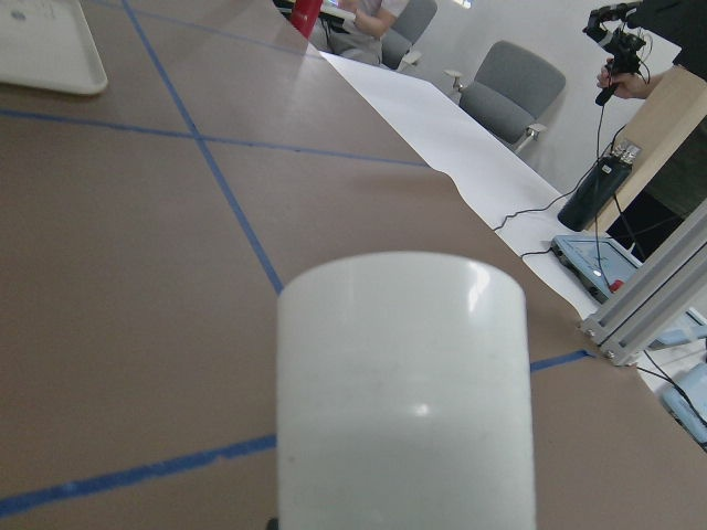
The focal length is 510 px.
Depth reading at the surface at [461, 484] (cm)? 10.2 centimeters
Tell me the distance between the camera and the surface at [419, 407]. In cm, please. 10.3 centimeters
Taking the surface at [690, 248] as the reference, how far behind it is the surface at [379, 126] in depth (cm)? 36.7 centimeters
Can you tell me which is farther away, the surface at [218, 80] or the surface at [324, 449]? the surface at [218, 80]
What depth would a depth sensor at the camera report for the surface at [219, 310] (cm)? 41.0 centimeters
